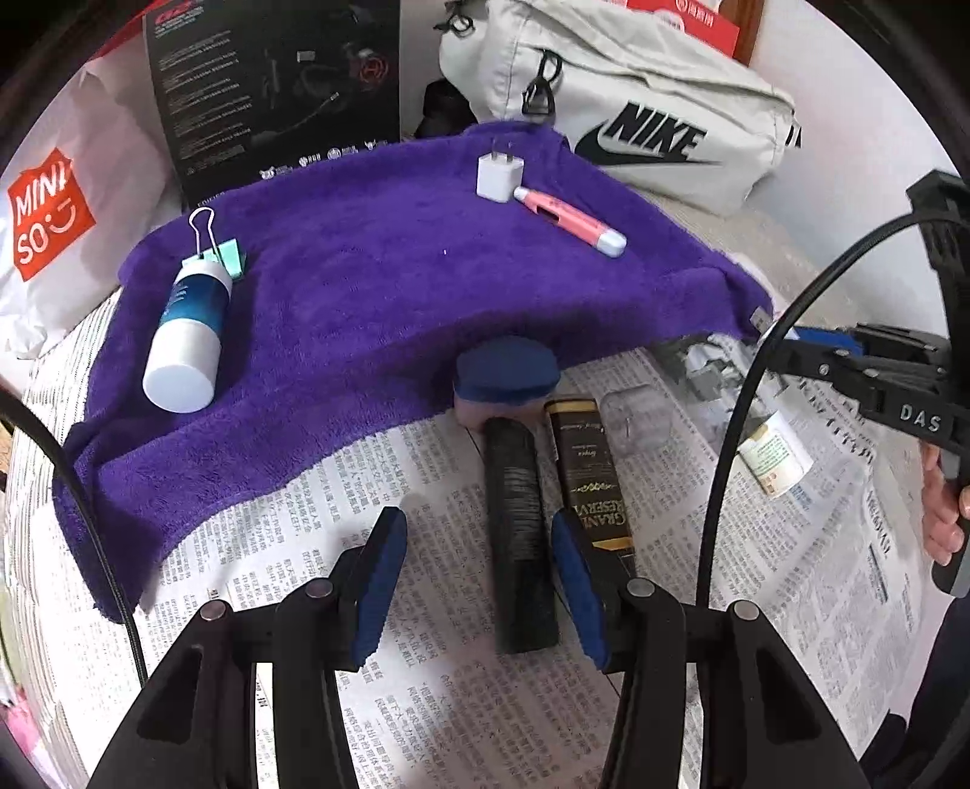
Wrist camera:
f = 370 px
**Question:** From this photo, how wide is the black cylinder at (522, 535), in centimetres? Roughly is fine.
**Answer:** 2 cm.

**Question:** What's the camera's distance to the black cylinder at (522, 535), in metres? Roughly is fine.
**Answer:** 0.12 m.

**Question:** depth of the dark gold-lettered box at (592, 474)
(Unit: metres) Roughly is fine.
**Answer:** 0.13 m.

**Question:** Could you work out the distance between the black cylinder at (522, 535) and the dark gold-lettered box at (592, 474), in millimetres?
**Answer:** 35 mm.

